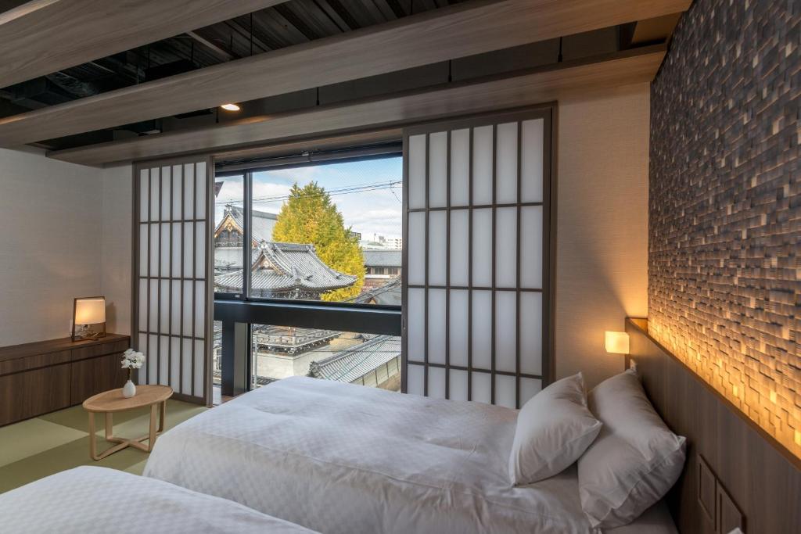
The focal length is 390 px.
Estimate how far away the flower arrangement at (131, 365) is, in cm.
314.5
